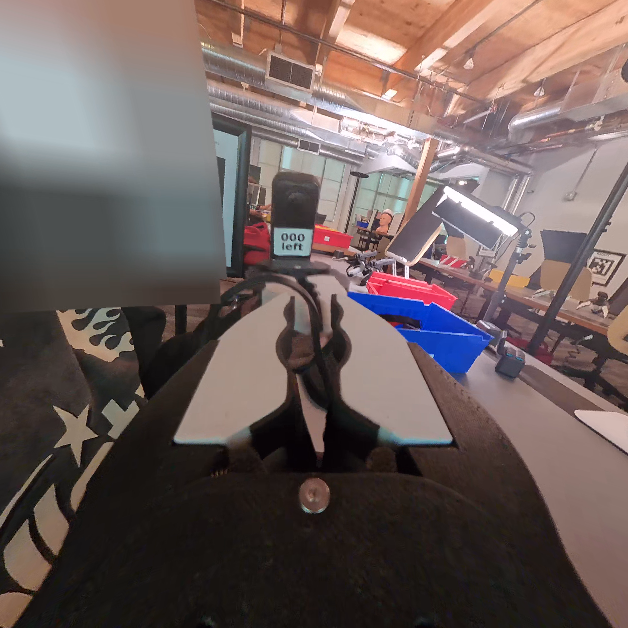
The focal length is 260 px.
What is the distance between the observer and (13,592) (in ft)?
0.56

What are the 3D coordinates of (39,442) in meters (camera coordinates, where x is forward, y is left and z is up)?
(0.204, 0.212, -0.099)

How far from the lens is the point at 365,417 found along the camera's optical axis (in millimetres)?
68

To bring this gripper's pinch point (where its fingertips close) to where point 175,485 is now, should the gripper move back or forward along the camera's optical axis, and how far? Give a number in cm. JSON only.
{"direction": "back", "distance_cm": 9.0}

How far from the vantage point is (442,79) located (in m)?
4.24

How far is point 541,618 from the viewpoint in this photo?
37 mm

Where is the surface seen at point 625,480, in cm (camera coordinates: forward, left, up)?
(39.8, -47.1, -25.2)

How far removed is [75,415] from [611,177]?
6.22 m

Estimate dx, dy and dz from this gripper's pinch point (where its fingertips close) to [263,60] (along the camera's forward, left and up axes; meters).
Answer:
(3.551, 0.713, 3.545)

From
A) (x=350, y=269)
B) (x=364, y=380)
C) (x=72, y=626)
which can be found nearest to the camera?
(x=72, y=626)

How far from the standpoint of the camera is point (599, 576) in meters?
0.27

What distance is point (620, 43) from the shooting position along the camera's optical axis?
2.50 m

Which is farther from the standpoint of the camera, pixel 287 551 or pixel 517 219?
pixel 517 219

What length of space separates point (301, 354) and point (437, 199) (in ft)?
4.69

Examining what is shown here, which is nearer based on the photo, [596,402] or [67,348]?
[67,348]

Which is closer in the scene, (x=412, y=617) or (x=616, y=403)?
(x=412, y=617)

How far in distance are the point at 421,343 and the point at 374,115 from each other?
194.68 inches

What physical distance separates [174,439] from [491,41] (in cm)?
528.8

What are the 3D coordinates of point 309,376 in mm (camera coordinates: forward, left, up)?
(443, 7, -106)

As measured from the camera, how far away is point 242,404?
0.235 feet

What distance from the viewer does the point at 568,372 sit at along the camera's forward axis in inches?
84.75

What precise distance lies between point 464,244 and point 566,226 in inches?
122.25

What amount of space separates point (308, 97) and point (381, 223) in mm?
2180

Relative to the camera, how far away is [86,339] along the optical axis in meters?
0.29

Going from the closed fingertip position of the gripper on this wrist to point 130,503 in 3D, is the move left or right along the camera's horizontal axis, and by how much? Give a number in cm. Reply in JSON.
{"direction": "left", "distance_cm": 3.6}

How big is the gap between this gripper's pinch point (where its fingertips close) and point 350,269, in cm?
140.3

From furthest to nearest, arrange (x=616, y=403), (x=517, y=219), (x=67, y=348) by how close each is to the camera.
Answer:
1. (x=616, y=403)
2. (x=517, y=219)
3. (x=67, y=348)
